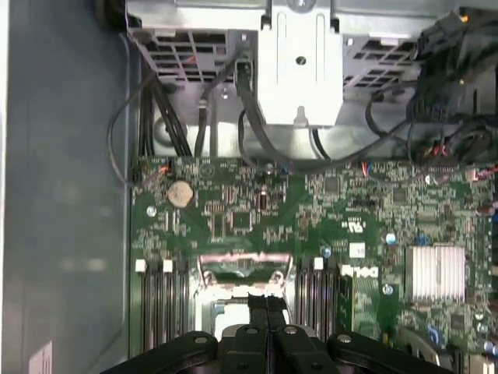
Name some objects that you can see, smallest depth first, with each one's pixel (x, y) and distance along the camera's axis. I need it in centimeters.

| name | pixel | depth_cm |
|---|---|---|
| black cable | [254, 114] | 18.1 |
| black cable | [229, 68] | 22.2 |
| black cable | [136, 93] | 22.8 |
| black memory slot | [145, 299] | 24.5 |
| black memory slot | [152, 295] | 24.6 |
| black memory slot | [159, 294] | 24.6 |
| black memory slot | [170, 304] | 24.7 |
| black memory slot | [185, 276] | 24.8 |
| silver heat sink | [436, 272] | 24.9 |
| black memory slot | [317, 274] | 25.0 |
| black memory slot | [306, 279] | 25.1 |
| green motherboard | [397, 249] | 25.7 |
| black cable | [319, 146] | 25.9 |
| black cable | [174, 128] | 26.0 |

